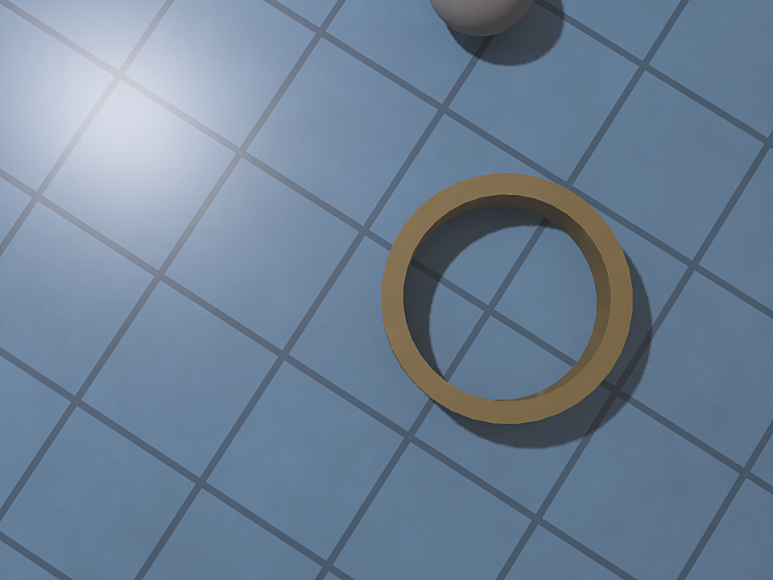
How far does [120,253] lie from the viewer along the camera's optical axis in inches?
14.93

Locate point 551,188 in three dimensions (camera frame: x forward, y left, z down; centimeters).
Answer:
(35.7, -6.1, -3.8)

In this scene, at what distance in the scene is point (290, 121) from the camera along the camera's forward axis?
0.38 meters

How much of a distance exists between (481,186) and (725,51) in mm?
119

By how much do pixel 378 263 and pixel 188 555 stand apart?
0.438 feet

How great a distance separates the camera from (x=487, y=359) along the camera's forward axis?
0.38 meters

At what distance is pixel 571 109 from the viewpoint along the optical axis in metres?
0.38

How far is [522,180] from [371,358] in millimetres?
89

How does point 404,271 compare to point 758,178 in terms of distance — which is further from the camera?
point 758,178

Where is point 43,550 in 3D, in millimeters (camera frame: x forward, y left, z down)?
(369, 131, 100)

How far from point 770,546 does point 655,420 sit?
64mm

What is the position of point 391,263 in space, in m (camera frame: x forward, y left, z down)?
(0.354, -0.002, -0.010)

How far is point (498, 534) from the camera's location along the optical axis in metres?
0.37

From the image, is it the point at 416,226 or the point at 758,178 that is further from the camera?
the point at 758,178

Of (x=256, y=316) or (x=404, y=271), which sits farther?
(x=256, y=316)

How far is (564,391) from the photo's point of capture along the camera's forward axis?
0.35 metres

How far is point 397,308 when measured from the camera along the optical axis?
1.158 feet

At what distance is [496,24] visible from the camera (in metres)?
0.36

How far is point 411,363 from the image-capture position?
1.153ft

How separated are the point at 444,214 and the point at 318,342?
2.78 inches

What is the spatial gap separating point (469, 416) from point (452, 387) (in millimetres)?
12
